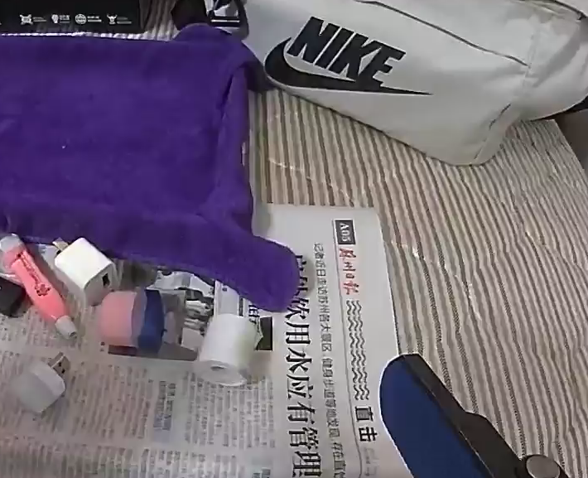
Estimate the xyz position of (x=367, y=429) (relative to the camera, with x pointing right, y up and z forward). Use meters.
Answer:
(0.045, -0.105, 0.270)

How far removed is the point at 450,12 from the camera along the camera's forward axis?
0.360 m

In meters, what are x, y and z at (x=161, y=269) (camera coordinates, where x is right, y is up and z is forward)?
(-0.084, -0.020, 0.318)

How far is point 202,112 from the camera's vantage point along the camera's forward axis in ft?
1.356

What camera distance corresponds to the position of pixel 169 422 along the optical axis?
9.99 inches

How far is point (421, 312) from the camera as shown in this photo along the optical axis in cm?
33.3

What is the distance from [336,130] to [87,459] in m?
0.328

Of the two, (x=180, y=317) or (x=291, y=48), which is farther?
(x=291, y=48)

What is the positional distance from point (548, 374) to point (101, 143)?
1.241 feet

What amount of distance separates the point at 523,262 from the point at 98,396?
32.5 cm

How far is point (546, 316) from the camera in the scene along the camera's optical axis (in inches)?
13.86

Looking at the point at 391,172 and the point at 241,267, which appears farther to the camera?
the point at 391,172

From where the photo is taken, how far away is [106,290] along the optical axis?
11.71 inches

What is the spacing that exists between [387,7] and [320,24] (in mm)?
57

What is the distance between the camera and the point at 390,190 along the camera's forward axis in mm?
402

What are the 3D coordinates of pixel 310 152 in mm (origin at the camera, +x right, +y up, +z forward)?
(15, 69, 413)

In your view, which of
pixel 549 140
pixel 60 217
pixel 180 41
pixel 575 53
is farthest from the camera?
pixel 549 140

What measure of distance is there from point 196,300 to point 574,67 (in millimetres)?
356

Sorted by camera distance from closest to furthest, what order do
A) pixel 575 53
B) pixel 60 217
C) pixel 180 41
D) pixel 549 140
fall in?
pixel 60 217 → pixel 575 53 → pixel 180 41 → pixel 549 140

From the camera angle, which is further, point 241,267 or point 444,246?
point 444,246

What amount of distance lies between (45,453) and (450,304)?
270 mm

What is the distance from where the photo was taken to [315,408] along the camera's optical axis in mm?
277

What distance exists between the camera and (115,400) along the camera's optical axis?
257 millimetres
